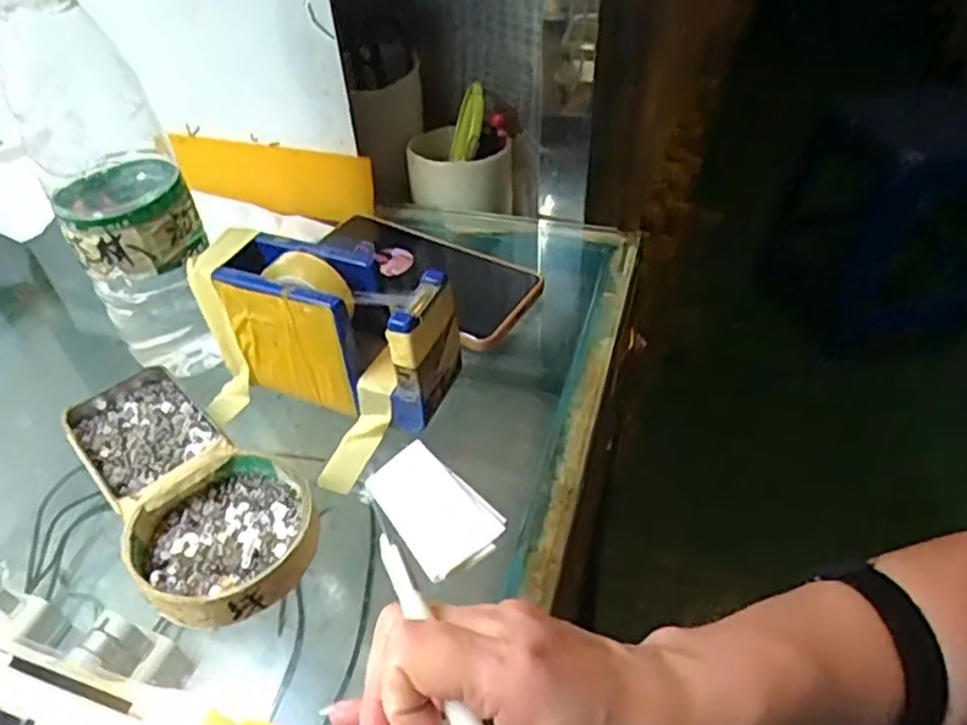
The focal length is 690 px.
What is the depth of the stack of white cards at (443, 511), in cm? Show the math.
Opposite edges: (396, 454), (477, 561)
True size ≈ 6.5 cm
Size in pixels = √((477 − 396)² + (561 − 454)²) = 134 px
Distance = focal length × true size / size in pixels = 690 × 6.5 / 134 = 33.5 cm
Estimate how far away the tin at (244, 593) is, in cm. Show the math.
Opposite edges: (144, 596), (309, 485)
True size ≈ 9.2 cm
Size in pixels = √((309 − 144)² + (596 − 485)²) = 199 px
Distance = focal length × true size / size in pixels = 690 × 9.2 / 199 = 31.9 cm
